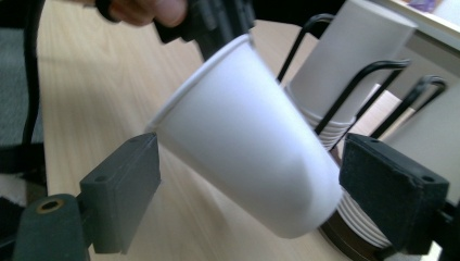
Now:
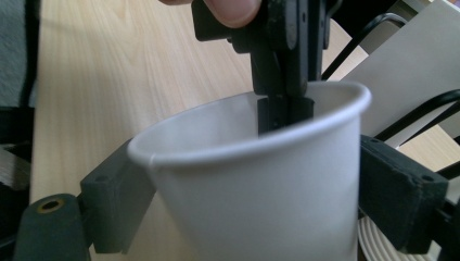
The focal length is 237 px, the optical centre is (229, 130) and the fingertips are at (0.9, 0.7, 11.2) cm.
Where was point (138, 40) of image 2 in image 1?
[123, 67]
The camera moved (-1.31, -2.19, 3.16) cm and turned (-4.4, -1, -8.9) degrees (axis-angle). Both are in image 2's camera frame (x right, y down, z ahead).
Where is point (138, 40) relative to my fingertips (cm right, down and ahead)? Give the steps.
In image 1: (123, 67)
Lens distortion: small
With the camera's turn undone = (123, 67) rotated by (4.4, 1, 8.9) degrees = (138, 32)
Parallax in y = 32 - 40 = -8 px, too small to triangulate
Depth by eye ~ 24.8 cm
Right of the camera = (x - centre x) * depth / focal length = (138 - 229) * 24.8 / 237 = -9.5 cm
Down from the camera = (y - centre y) * depth / focal length = (40 - 130) * 24.8 / 237 = -9.4 cm
Offset = (right, down, depth) - fingertips = (-9.5, -9.4, 24.8) - (0.9, 0.7, 11.2) = (-10.4, -10.1, 13.6) cm
Between the fingers? no
